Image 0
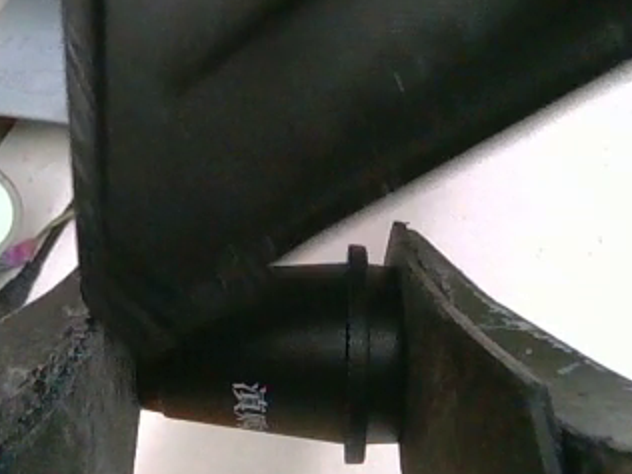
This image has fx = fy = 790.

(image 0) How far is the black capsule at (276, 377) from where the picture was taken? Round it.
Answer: 5 inches
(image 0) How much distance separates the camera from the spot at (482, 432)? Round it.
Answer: 4 inches
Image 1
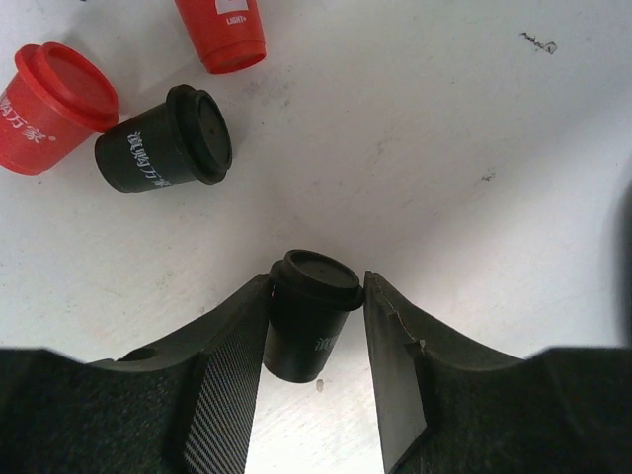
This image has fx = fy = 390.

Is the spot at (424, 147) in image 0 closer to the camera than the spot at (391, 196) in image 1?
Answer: yes
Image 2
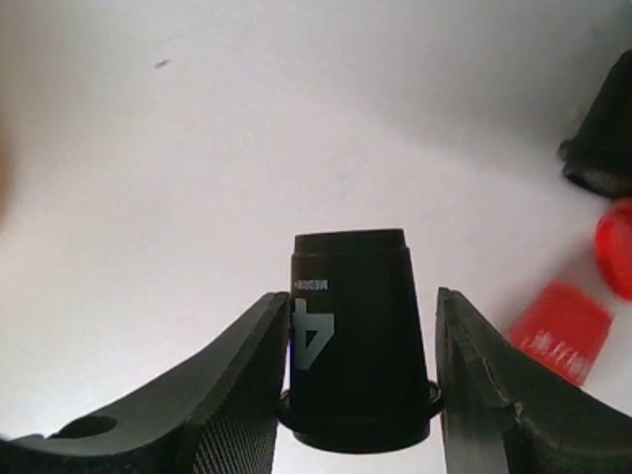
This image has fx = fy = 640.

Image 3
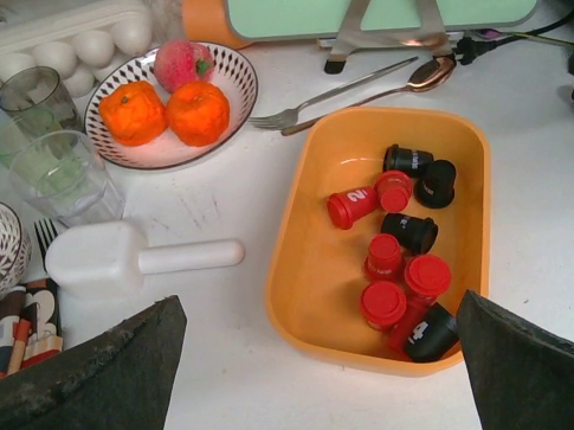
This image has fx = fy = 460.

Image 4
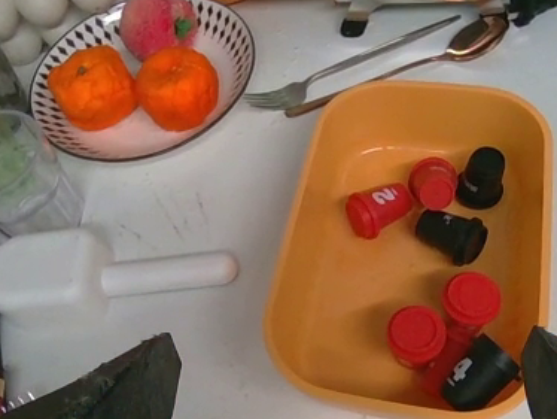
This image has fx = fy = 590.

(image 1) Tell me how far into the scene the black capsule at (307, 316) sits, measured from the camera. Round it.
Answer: 5 inches
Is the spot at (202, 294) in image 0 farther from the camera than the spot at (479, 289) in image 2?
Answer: no
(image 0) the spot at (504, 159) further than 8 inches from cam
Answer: yes
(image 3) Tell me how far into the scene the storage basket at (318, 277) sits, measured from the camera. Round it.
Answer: 17 inches
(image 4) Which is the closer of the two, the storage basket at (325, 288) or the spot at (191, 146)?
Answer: the storage basket at (325, 288)
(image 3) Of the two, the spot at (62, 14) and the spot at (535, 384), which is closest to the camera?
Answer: the spot at (535, 384)
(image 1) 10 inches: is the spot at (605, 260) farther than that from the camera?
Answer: no
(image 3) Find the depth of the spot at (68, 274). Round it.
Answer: 17 inches
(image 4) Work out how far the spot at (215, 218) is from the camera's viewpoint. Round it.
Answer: 19 inches
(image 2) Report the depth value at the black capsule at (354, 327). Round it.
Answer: 5 inches
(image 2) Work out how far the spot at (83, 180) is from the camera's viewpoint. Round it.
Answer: 10 inches
